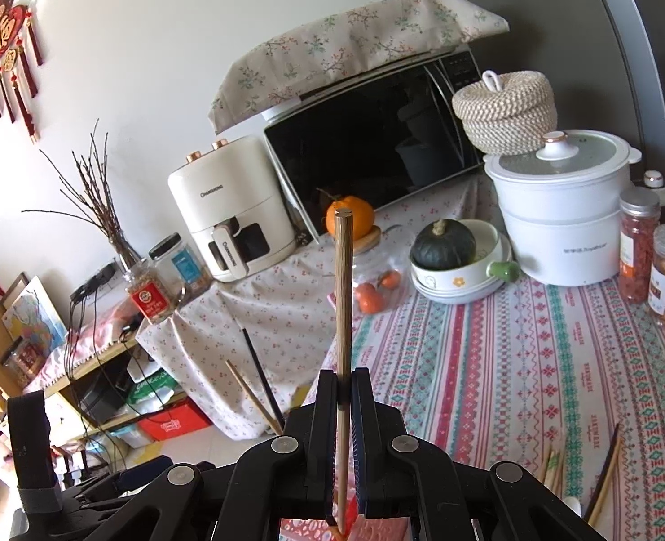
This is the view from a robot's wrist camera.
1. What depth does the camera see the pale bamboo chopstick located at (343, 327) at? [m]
0.114 m
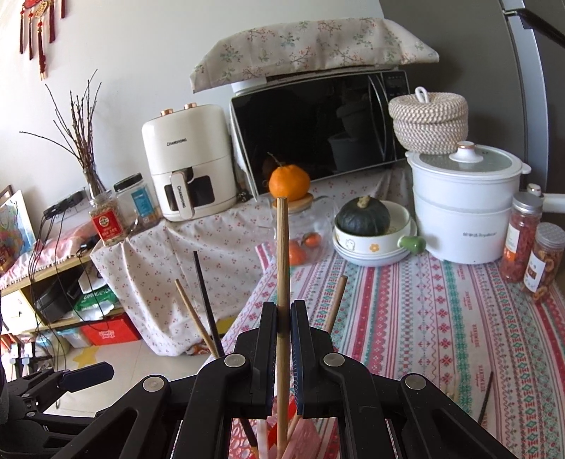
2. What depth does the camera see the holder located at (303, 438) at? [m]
0.174 m
